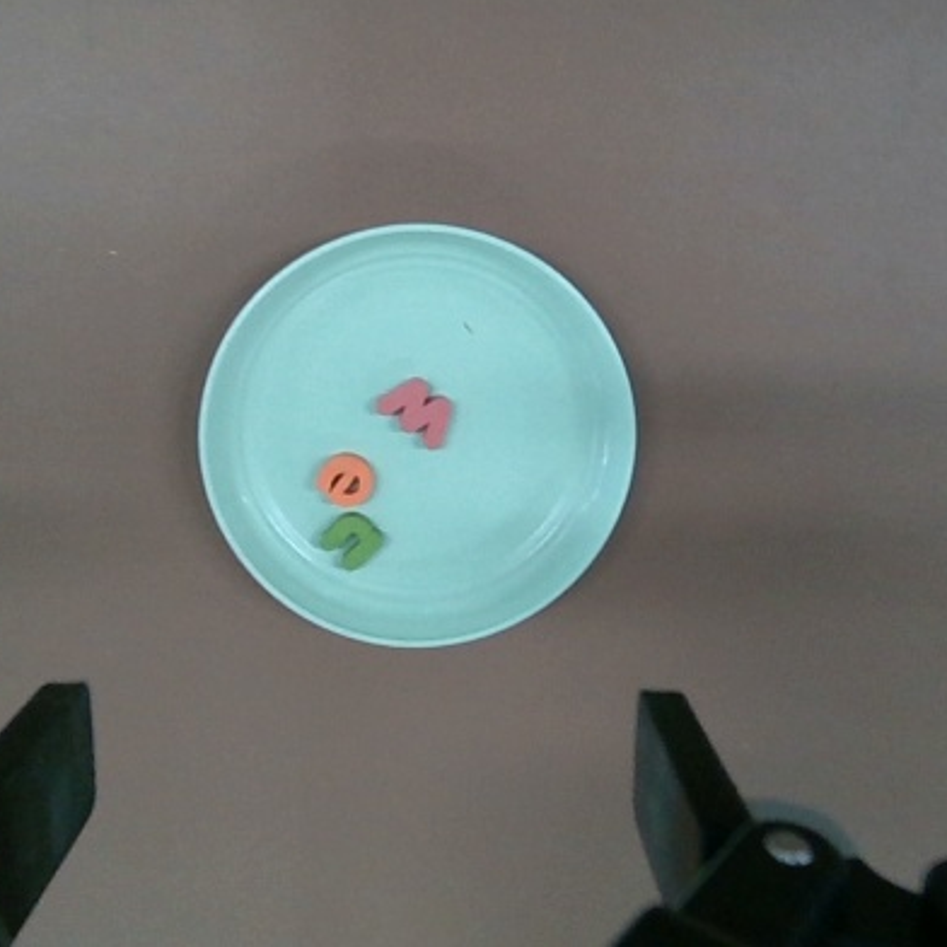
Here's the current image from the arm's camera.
vertical aim offset for the green plate seen at (x=556, y=392), gripper frame - 1.7cm up
the green plate seen at (x=556, y=392) left-right relation to gripper - right
TCP approach distance the green plate seen at (x=556, y=392) - 28.0cm
